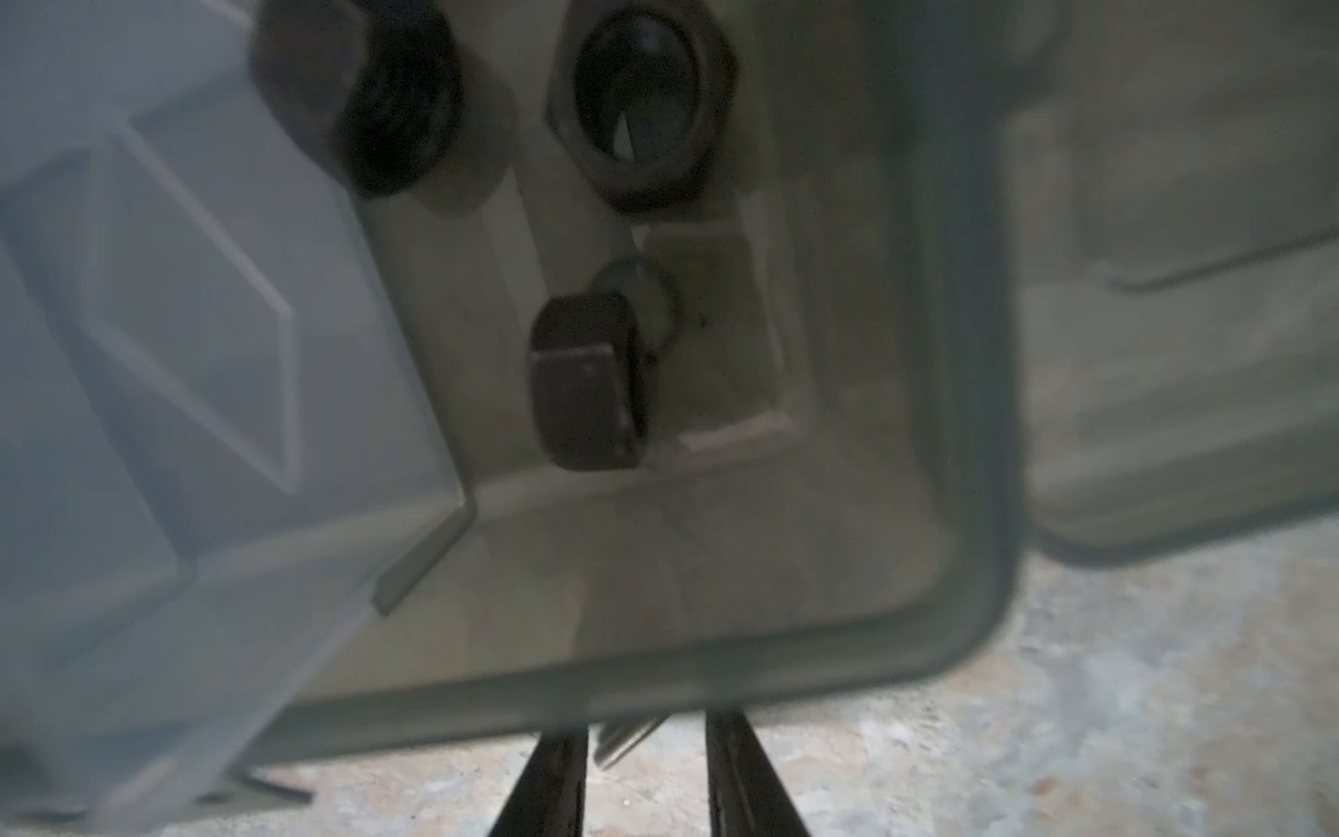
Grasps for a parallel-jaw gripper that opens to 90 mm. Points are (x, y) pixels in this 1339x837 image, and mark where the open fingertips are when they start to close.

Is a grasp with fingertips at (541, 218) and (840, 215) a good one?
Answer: No

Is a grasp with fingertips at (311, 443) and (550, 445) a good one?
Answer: No

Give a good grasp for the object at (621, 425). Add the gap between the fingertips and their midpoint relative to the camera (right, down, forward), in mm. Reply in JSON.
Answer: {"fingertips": [[492, 372], [722, 357]], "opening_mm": 37, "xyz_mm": [-7, -12, 73]}

